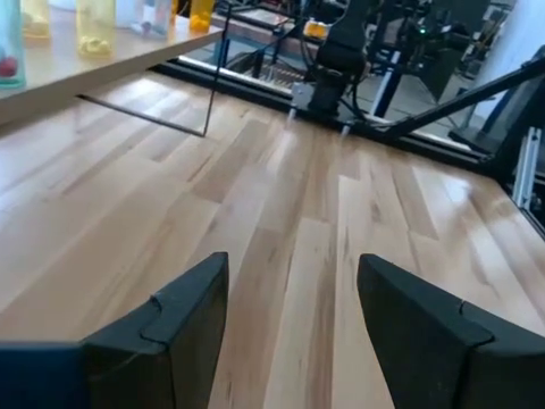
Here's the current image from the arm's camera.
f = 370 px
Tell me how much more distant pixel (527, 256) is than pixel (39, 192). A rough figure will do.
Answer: 151 millimetres behind.
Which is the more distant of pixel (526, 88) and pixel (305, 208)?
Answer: Pixel (526, 88) is the more distant one.
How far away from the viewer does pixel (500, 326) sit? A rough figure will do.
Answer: Looks like 64 millimetres.
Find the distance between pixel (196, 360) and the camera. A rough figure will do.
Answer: About 71 millimetres.
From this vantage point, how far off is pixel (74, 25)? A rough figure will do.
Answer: I'd estimate 291 millimetres.
